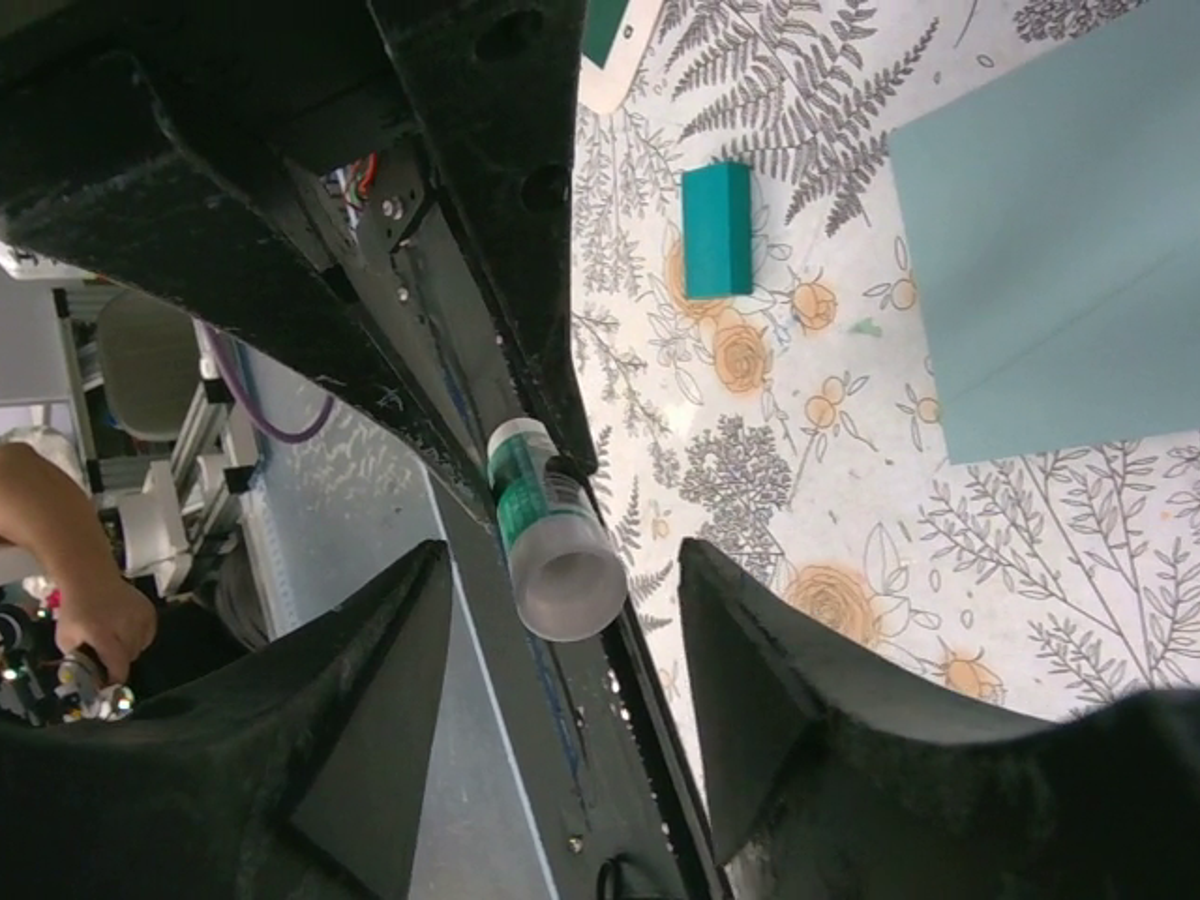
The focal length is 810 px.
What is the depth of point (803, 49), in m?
0.286
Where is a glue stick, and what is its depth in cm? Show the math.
Position in the image: (569, 576)
Edges: (503, 539), (596, 518)
Size in pixels = √((596 - 503)² + (539 - 518)²) = 95 px
Physical size ≈ 1.7 cm
Distance = focal length · physical size / size in pixels = 810 · 1.7 / 95 = 14.5 cm
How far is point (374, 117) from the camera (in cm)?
12.3
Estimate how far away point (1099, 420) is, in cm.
22.5
